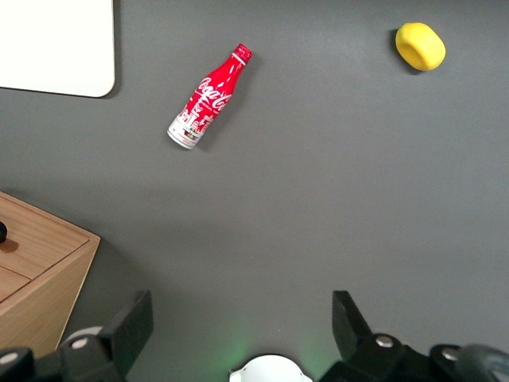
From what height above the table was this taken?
55.1 cm
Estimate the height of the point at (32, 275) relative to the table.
16.2 cm
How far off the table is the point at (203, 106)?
5.1 cm
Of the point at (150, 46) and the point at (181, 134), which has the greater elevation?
the point at (181, 134)
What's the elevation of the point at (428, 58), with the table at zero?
4.0 cm
